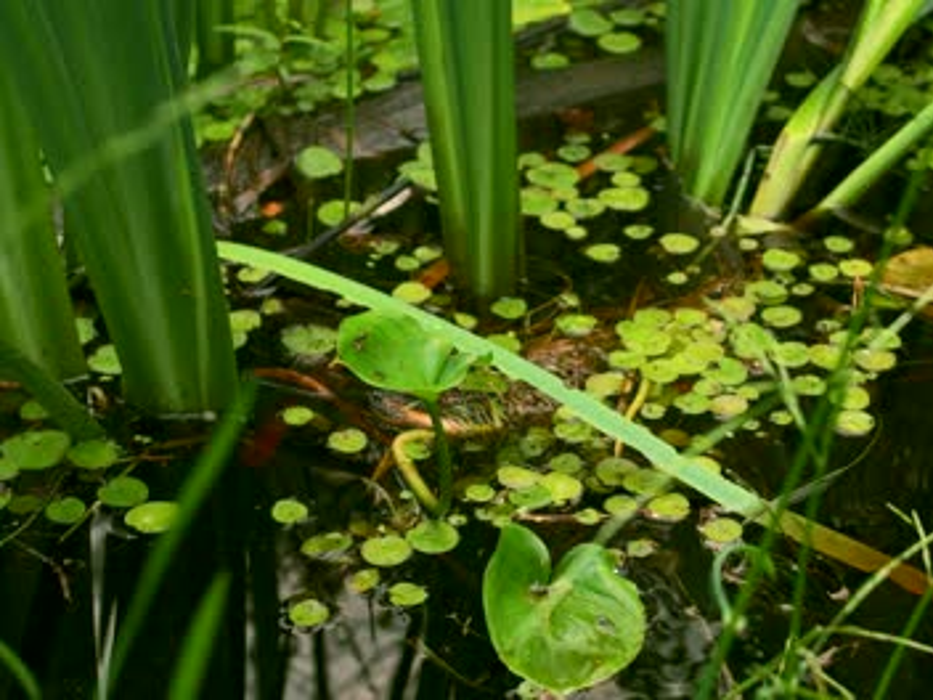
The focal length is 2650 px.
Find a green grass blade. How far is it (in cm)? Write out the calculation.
Pixel: (515, 369)
Opposite edges: (223, 242), (764, 507)
Size in the image = sqrt((764 - 223)^2 + (507 - 242)^2) = 602 px
Actual size: about 31.7 cm
Depth = focal length * actual size / size in the image = 2650 * 31.7 / 602 = 139.5 cm
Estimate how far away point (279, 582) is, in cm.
141.2
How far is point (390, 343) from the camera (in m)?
1.413
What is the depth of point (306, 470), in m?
1.490
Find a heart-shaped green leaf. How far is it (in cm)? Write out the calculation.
Pixel: (398, 356)
Opposite edges: (337, 335), (462, 377)
Size in the image = sqrt((462 - 337)^2 + (377 - 335)^2) = 132 px
Actual size: about 7.0 cm
Depth = focal length * actual size / size in the image = 2650 * 7.0 / 132 = 140.5 cm
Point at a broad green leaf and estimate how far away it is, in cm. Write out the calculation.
Pixel: (560, 613)
Opposite edges: (491, 560), (629, 661)
Size in the image = sqrt((629 - 491)^2 + (661 - 560)^2) = 171 px
Actual size: about 8.6 cm
Depth = focal length * actual size / size in the image = 2650 * 8.6 / 171 = 133.3 cm
